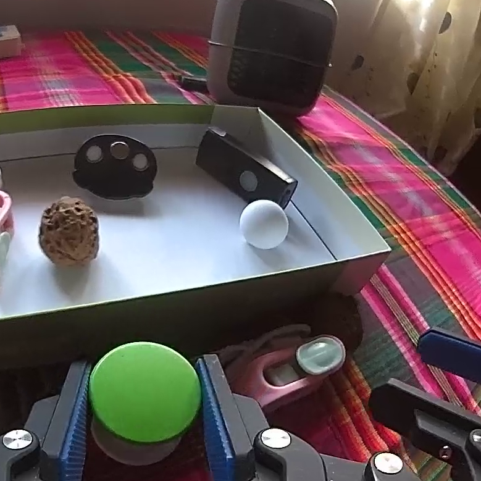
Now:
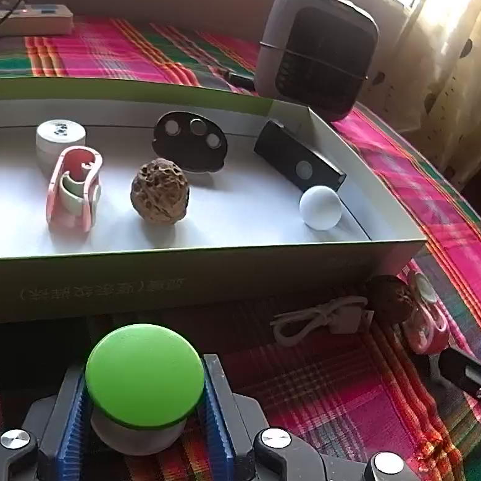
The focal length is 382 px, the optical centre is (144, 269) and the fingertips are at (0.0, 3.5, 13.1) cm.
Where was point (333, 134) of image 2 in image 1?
[285, 136]
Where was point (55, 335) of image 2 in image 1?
out of view
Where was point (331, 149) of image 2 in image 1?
[284, 152]
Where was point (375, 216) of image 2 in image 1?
[333, 224]
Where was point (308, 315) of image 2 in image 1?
[230, 354]
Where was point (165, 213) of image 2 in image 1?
[69, 257]
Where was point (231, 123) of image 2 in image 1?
[169, 136]
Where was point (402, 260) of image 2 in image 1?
[362, 274]
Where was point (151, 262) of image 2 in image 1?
[41, 318]
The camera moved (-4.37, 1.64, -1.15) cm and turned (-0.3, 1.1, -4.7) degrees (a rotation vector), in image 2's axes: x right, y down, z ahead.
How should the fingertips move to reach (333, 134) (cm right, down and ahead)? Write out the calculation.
Match in image 1: (285, 136)
Lens distortion: too large to triangulate
Depth: about 24.3 cm
Right of the camera: about 13.9 cm
Down from the camera: about -9.9 cm
From the fingertips = (right, down, depth) - fingertips = (13.9, -9.9, 24.3) - (0.0, 3.5, 13.1) = (13.9, -13.4, 11.2) cm
Between the fingers? no
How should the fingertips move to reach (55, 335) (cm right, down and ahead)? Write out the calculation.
Match in image 1: out of view, so can't triangulate
Depth: about 14.0 cm
Right of the camera = (x - centre x) * depth / focal length = (55 - 144) * 14.0 / 382 = -3.3 cm
Down from the camera = (y - centre y) * depth / focal length = (335 - 269) * 14.0 / 382 = 2.4 cm
From the fingertips = (right, down, depth) - fingertips = (-3.3, 2.4, 14.0) - (0.0, 3.5, 13.1) = (-3.3, -1.1, 0.9) cm
Between the fingers? maybe
